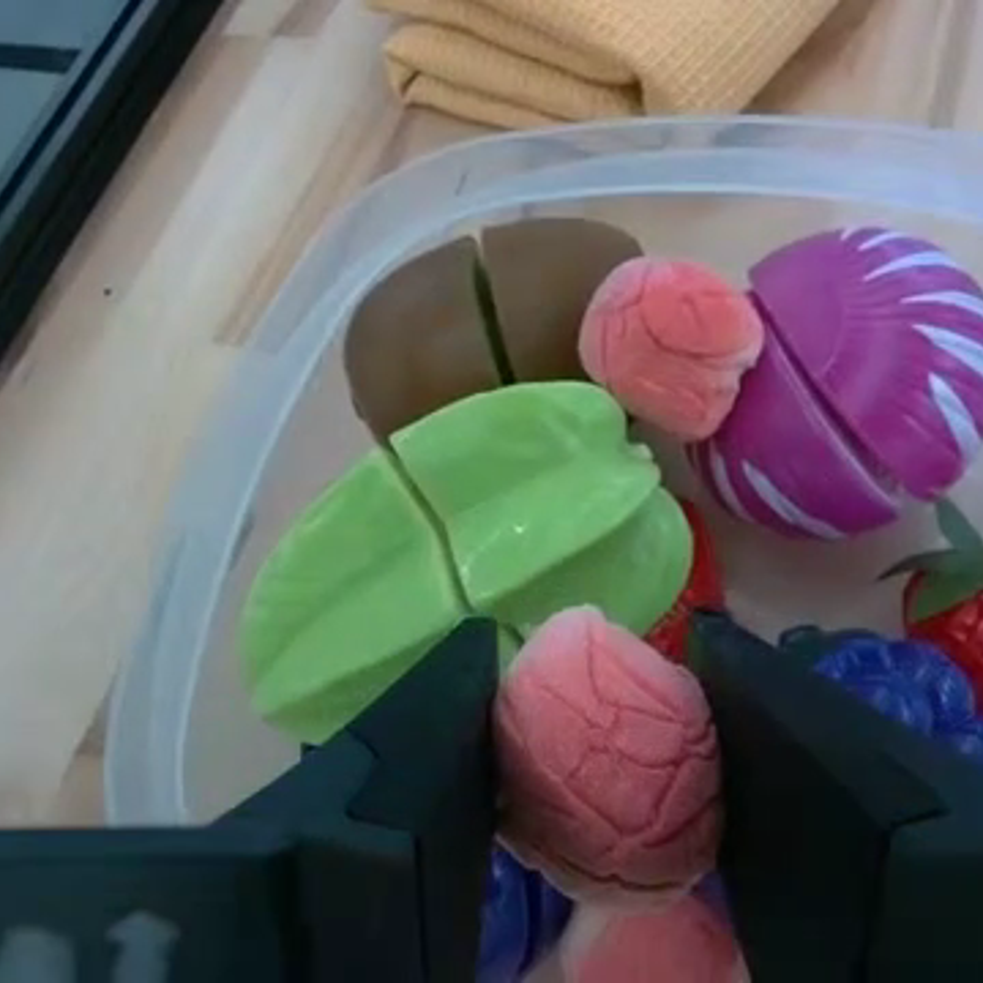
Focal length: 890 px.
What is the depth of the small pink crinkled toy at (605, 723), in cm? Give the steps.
Actual size ≈ 2.9 cm
Edges: (600, 611), (615, 903)
Apparent size = sqrt((615 - 600)^2 + (903 - 611)^2) = 292 px
Depth = focal length * actual size / apparent size = 890 * 2.9 / 292 = 8.8 cm
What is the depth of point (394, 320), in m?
0.181
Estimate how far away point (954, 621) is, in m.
0.145
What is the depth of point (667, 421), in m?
0.147
